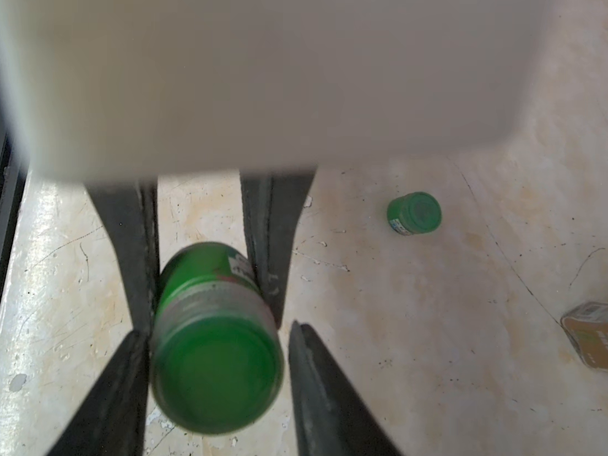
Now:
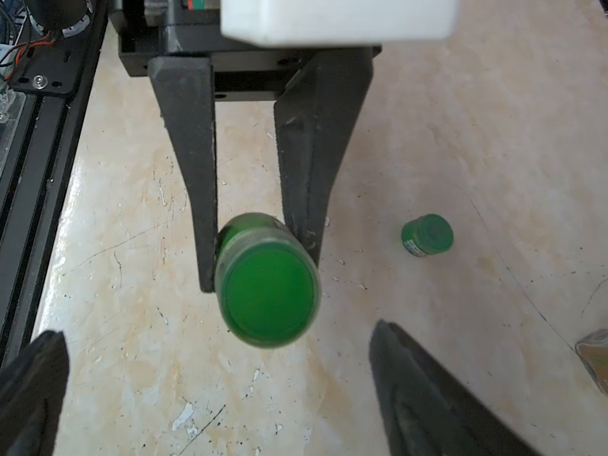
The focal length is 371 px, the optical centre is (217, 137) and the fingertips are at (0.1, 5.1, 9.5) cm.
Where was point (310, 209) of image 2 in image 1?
[270, 248]
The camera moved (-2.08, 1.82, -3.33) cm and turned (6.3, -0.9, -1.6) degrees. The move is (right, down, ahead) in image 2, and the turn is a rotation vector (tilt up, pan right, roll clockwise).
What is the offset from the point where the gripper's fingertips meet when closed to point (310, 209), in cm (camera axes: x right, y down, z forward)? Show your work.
In image 1: (270, 248)
Lens distortion: small
Without the rotation = (270, 248) rotated by (-6.3, 0.9, 1.6) degrees = (274, 296)
Disparity in y = 296 - 209 = 87 px
Pixels from centre = 296 - 137 = 159 px
Depth = (focal length · move down - pixels from centre · move ahead) / disparity = (371 · 1.82 - 159 · (-3.33)) / 87 = (675.22 - (-529.47)) / 87 = 1204.69 / 87 = 13.8 cm
Right of the camera ≈ 3.5 cm
Down from the camera ≈ 2.5 cm
From the fingertips = (right, down, depth) - fingertips = (3.5, 2.5, 13.8) - (0.1, 5.1, 9.5) = (3.4, -2.6, 4.3) cm
Would the fingertips close on that exact spot? no
